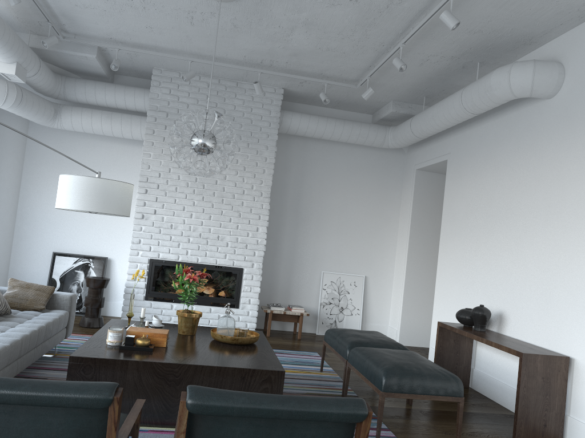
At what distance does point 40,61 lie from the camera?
557 cm

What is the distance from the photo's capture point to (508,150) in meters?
4.87

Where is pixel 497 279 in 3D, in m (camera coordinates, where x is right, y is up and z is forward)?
(1.94, -0.58, 4.79)

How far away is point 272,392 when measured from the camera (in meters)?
3.20

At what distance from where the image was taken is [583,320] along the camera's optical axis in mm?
3664

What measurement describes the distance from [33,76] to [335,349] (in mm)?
4339

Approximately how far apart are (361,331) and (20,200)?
474 centimetres

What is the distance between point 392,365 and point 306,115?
412 cm

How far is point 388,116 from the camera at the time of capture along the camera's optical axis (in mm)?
6897

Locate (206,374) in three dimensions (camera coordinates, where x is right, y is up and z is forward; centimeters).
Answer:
(-53, -96, 313)

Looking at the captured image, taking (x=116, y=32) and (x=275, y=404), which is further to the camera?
(x=116, y=32)

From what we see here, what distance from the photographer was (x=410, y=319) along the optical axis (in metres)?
6.98

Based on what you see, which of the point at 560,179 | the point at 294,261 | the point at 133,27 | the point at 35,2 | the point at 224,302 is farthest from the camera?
the point at 294,261

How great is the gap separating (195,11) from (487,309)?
3.79 m

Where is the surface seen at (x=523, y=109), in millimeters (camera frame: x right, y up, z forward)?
(2142, 1022, 4709)

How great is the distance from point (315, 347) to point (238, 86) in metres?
3.41

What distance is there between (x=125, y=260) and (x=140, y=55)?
8.66 ft

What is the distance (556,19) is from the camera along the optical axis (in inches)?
159

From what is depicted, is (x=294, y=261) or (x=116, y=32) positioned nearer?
(x=116, y=32)

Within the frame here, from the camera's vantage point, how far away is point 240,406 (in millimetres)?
1652

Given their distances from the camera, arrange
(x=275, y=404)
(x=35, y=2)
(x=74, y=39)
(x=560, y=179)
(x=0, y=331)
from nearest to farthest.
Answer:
(x=275, y=404)
(x=0, y=331)
(x=560, y=179)
(x=35, y=2)
(x=74, y=39)

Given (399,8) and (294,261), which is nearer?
(399,8)

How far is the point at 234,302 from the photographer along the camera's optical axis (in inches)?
252
